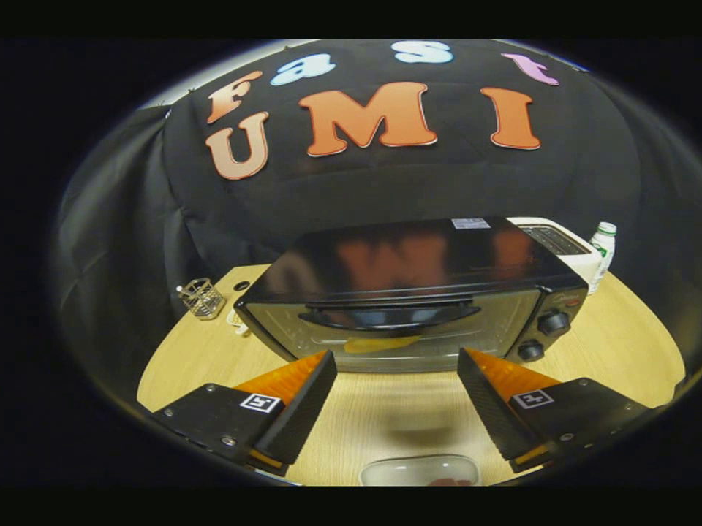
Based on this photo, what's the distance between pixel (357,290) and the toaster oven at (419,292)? 5.7 cm
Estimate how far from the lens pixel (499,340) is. 21.3 cm
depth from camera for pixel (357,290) 22.0 cm
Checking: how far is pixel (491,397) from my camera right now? 7.7 cm
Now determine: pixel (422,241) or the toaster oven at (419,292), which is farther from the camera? Pixel (422,241)
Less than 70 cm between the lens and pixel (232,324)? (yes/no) Yes
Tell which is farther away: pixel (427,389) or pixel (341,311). Pixel (427,389)
